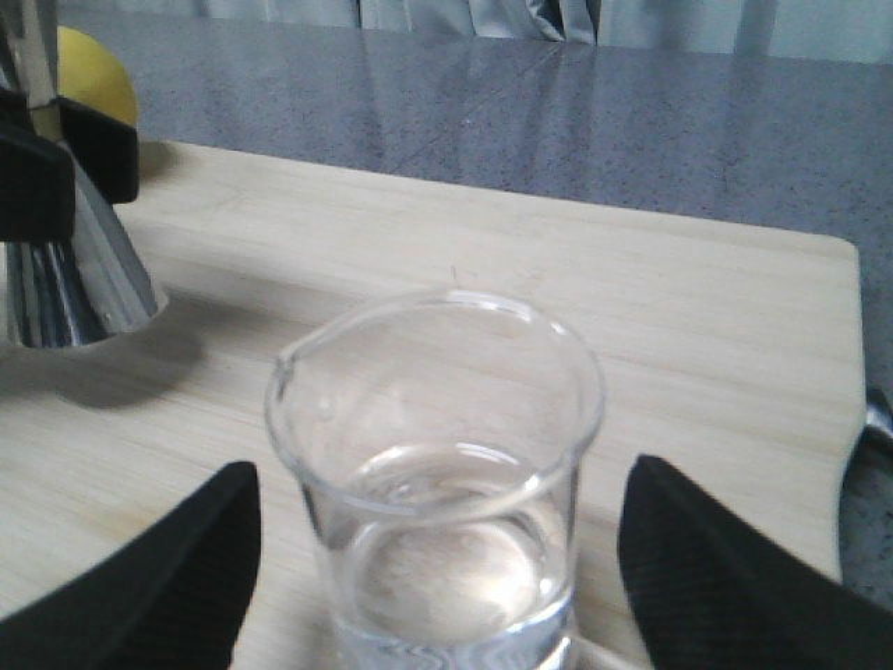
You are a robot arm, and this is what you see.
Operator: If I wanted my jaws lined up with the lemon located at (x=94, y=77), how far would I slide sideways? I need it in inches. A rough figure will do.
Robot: 6in left
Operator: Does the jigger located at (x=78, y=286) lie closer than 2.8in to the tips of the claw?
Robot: no
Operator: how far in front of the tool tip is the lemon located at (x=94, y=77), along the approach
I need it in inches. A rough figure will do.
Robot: 9in
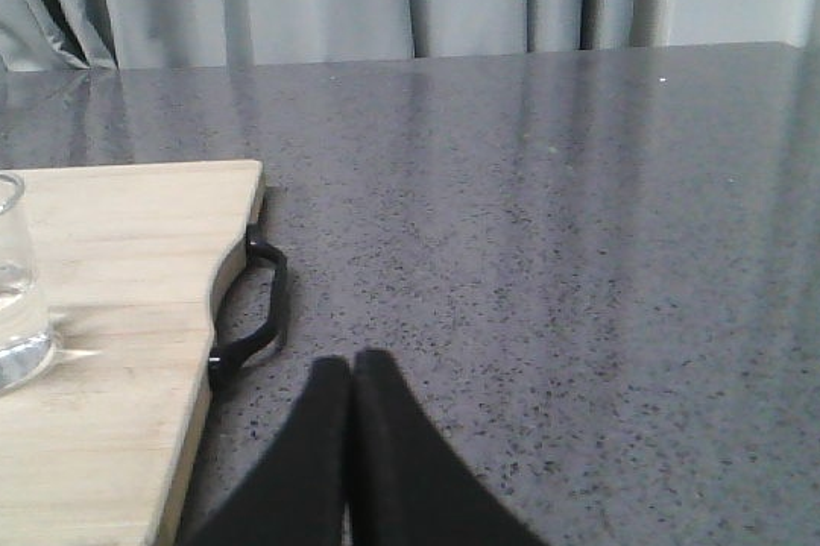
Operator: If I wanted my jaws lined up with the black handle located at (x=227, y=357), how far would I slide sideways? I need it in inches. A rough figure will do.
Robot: 2in left
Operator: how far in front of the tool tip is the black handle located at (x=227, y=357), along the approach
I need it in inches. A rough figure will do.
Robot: 5in
